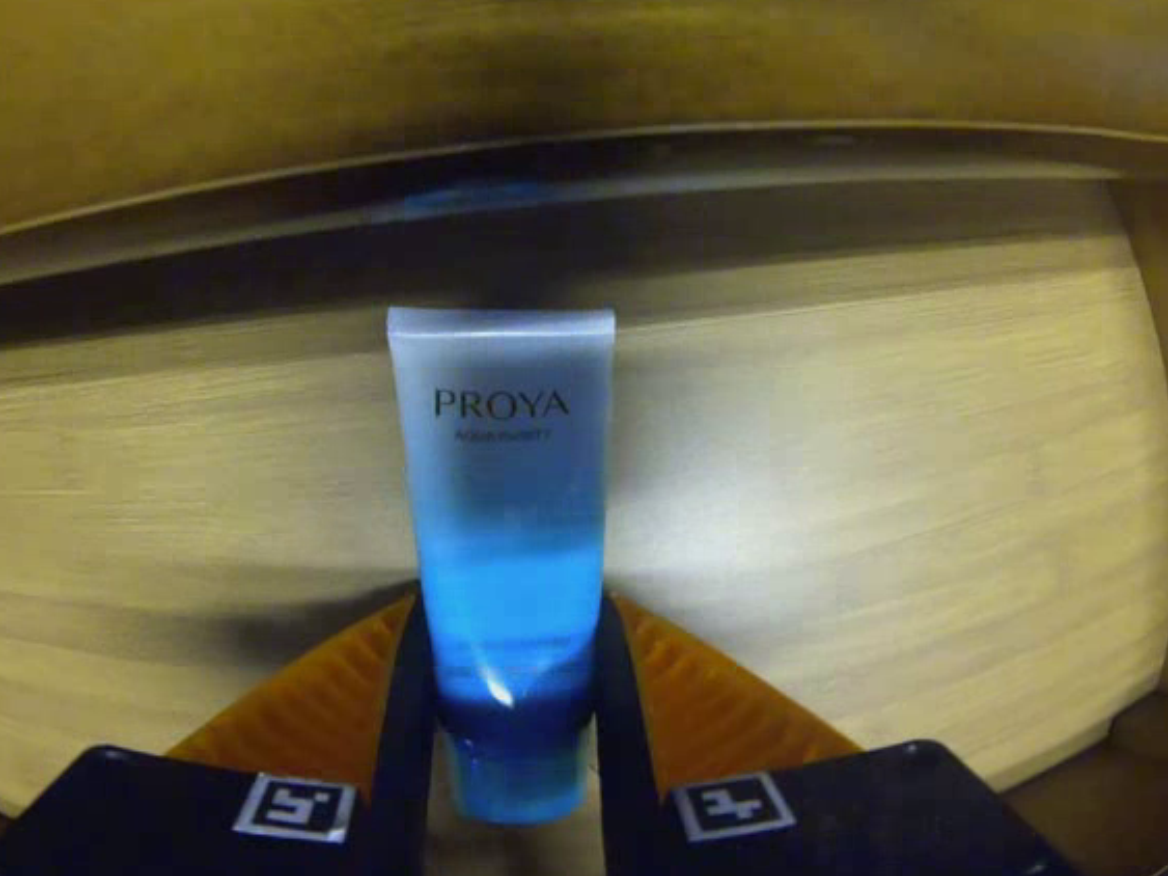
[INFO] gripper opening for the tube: 3.2cm
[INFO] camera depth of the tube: 10.8cm
